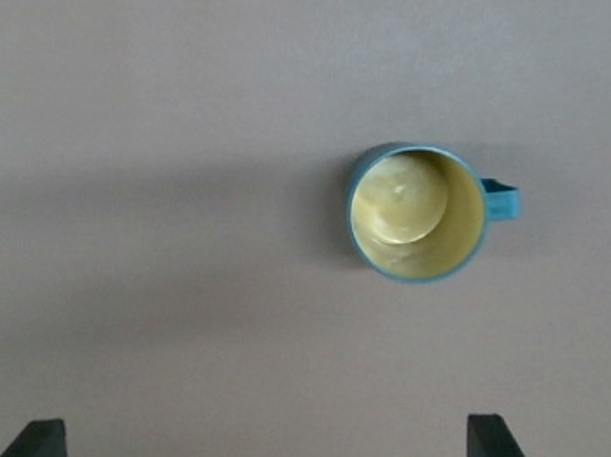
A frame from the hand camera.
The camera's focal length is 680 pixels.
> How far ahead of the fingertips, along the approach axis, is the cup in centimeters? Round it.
33 cm
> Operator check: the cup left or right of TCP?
right
